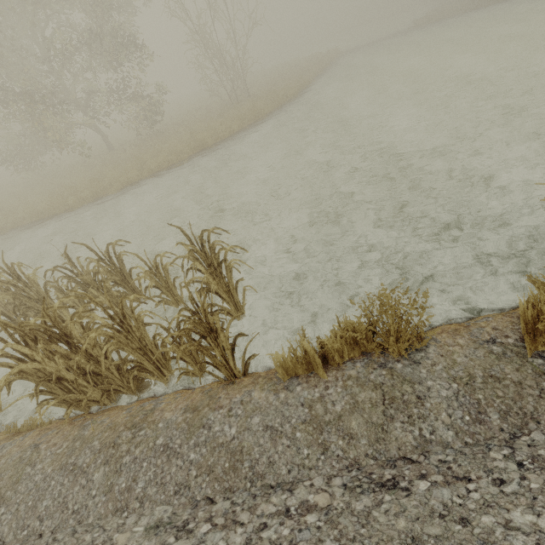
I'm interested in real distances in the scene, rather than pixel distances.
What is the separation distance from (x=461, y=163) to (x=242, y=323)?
20.7 feet

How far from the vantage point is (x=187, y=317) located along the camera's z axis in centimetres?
331

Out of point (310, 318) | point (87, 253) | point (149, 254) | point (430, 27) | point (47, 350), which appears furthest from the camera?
point (430, 27)

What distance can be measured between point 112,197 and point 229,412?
42.6 feet

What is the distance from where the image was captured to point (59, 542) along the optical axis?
224 cm

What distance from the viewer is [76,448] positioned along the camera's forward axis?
9.59ft

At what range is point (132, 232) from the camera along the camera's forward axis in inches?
358

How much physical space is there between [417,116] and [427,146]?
296 centimetres

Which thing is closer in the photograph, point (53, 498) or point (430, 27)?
point (53, 498)

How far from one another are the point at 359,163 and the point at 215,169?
242 inches

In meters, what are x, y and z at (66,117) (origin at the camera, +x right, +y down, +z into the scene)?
(-10.54, -7.92, 13.96)

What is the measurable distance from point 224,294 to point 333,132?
9.54 metres

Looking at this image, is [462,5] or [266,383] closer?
[266,383]

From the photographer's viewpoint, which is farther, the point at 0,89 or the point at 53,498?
the point at 0,89

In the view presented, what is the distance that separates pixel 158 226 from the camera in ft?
28.9

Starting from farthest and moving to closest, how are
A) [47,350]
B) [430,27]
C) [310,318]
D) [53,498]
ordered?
[430,27], [310,318], [47,350], [53,498]

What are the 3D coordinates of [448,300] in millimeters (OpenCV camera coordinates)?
(2484, 391, 3850)

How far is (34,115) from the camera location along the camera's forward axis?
13445mm

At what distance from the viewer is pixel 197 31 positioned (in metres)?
17.5

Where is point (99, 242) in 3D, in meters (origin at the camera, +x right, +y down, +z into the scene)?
(-5.88, -1.03, 9.24)

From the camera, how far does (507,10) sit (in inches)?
816

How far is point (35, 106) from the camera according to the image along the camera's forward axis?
12.9 metres
